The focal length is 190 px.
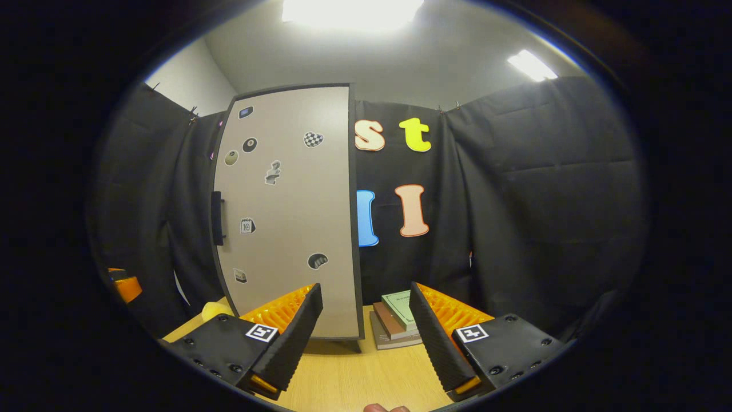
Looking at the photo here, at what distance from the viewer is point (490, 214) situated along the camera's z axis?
709mm

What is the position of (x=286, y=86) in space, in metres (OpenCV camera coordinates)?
(-0.240, -0.416, 0.383)

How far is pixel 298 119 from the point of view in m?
0.390

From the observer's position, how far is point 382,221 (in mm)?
1014

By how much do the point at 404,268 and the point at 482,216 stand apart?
57.2 centimetres

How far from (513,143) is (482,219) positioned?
0.450m

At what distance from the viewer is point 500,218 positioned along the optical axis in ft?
2.185

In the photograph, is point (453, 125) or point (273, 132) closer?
point (273, 132)

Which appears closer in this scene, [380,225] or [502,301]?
[502,301]

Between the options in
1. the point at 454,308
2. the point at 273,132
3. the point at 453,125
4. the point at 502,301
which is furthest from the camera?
the point at 453,125

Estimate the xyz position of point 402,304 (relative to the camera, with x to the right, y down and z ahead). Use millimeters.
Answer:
(144, 431, 639)

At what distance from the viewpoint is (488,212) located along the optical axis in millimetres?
723

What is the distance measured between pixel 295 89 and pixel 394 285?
119.2 centimetres

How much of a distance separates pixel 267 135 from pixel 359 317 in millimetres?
591

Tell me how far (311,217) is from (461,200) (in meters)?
0.793

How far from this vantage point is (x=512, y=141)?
595 millimetres

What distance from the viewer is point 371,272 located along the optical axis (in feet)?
3.365

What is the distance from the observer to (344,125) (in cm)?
40.3

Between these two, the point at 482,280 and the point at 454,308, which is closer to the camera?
the point at 454,308

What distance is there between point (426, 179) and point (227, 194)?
982 mm

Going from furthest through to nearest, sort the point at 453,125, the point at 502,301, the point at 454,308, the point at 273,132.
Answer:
the point at 453,125 > the point at 502,301 > the point at 273,132 > the point at 454,308

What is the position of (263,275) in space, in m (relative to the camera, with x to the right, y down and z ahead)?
(-0.258, 0.184, 0.378)

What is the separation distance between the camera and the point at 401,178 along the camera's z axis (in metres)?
1.016
